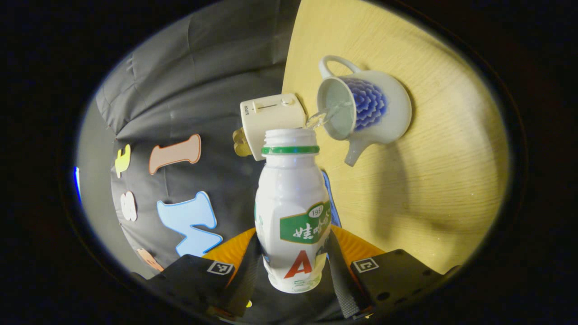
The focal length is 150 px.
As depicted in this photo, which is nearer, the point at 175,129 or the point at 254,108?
the point at 254,108

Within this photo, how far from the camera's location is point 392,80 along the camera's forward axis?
10.5 centimetres

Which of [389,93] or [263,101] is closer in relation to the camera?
[389,93]

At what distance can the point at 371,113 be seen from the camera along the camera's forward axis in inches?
4.59

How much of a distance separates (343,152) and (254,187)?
0.35 m

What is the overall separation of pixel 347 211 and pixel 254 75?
704 mm

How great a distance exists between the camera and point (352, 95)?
10.8cm

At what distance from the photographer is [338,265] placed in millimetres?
69

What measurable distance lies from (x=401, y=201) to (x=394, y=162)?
66 mm

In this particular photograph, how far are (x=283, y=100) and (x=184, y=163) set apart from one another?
0.47 m

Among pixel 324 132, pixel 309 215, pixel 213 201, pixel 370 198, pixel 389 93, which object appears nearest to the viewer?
pixel 309 215

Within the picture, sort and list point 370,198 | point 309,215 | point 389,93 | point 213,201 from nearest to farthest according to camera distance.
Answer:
point 309,215 < point 389,93 < point 370,198 < point 213,201

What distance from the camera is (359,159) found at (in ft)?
0.78

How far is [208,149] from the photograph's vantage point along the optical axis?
51.3cm

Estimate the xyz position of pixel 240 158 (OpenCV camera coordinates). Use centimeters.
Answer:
(-19.3, -3.1, 52.8)

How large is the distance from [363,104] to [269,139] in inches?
3.66

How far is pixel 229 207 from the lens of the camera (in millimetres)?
464

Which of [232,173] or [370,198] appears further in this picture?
[232,173]

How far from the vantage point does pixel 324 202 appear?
9.2 centimetres

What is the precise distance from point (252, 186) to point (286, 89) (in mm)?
425

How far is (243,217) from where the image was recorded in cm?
46.5

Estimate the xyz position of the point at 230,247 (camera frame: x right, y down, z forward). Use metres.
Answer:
(-0.048, 0.072, 0.089)

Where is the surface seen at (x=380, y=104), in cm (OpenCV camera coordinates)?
(8.8, -6.9, 11.3)
